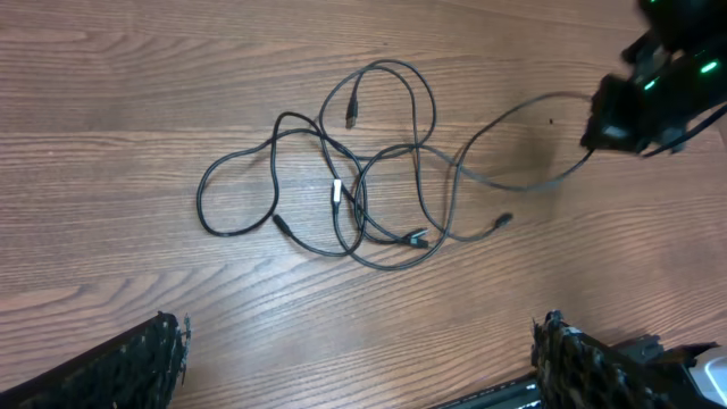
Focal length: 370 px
How far is the spot at pixel column 328, row 66 from where the picture was taken, in centimetres? A rough figure will do. Answer in JSON.
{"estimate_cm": 51}
Compute the depth of the spot at pixel column 619, row 243 in camera coordinates. Give it in centimetres. A rough figure will do. Answer in JSON.
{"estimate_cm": 61}
Can you tell how much farther the camera is from the spot at pixel column 319, row 96 than from the spot at pixel column 57, row 244, in centimetres? A rough figure will do. Answer in JSON.
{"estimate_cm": 13}
The spot at pixel column 328, row 66 is how far from the spot at pixel column 57, row 244, in centimetres? A rough figure will do. Answer in JSON.
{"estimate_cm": 37}
Give me the range from the camera to the spot at pixel column 354, row 65. Give it in centimetres. A rough figure will do. Answer in JSON.
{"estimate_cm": 52}
What's the distance to the spot at pixel column 478, row 297 from the camera position, in centimetres? A rough figure will do. Answer in JSON.
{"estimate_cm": 50}
Could you estimate how far the spot at pixel column 165, row 126 is from the camera, in centimetres? A rough figure will do. Answer in JSON.
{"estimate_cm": 42}
how far the spot at pixel column 478, row 297 from the spot at pixel column 165, row 126
Give it in centimetres. A rough figure will do. Answer in JSON.
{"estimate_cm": 44}
